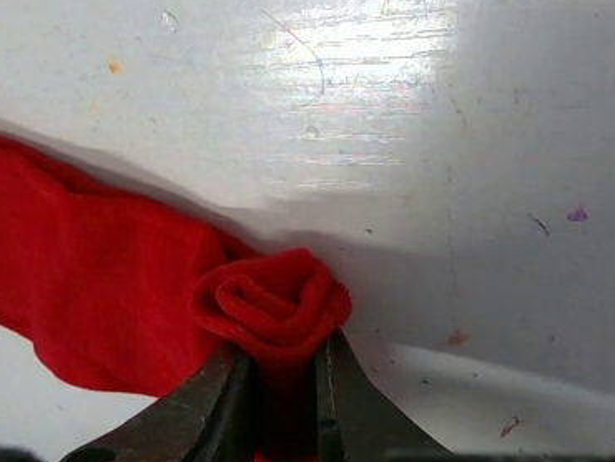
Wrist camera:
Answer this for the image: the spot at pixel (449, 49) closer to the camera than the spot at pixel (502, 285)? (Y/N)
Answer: Y
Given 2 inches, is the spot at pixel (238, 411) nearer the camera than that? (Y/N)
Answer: N
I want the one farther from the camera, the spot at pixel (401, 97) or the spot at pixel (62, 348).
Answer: the spot at pixel (62, 348)
